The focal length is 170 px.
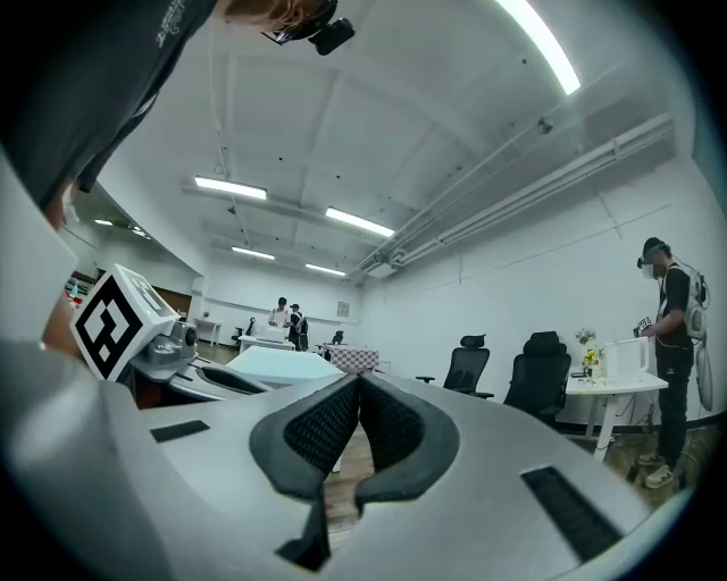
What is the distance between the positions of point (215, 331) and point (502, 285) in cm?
702.6

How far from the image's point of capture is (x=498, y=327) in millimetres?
2034

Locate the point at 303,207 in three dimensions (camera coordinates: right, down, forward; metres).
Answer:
(-1.220, -1.760, 3.426)

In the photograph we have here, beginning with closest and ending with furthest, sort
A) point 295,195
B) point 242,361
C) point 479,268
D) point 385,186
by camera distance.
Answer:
point 242,361 → point 479,268 → point 385,186 → point 295,195

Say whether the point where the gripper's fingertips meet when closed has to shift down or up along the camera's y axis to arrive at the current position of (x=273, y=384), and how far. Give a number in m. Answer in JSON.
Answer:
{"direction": "down", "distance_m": 0.500}

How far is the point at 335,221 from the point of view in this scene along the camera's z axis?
375.3cm

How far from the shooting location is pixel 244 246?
4.481 m

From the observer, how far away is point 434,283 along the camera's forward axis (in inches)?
133.85

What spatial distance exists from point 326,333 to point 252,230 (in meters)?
3.960

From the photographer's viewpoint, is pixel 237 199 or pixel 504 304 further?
pixel 237 199

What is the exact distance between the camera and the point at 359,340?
19.317 feet

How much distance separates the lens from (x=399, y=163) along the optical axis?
2390 millimetres

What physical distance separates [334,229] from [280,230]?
1635mm

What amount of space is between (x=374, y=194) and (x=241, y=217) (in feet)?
10.193

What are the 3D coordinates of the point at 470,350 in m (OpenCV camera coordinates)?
(1.227, 0.690, 1.648)

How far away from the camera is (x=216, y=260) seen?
4.648 m

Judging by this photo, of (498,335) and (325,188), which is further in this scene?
(325,188)

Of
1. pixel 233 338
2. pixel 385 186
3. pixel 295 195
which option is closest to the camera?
pixel 385 186

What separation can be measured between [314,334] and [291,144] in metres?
5.150

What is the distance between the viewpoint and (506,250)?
2.100 metres

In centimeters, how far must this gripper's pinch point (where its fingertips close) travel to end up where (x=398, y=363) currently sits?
424.2

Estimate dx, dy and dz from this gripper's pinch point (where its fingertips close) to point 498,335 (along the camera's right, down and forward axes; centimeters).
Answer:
(196.5, 62.1, 189.7)

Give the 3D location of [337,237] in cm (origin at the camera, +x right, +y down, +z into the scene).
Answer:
(-57.8, -131.5, 435.4)

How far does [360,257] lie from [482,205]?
346.7 cm

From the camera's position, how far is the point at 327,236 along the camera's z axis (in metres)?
4.340

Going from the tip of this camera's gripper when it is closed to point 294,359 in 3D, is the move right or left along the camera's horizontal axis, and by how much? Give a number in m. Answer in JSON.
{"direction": "left", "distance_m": 0.605}

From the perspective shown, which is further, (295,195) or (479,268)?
(295,195)
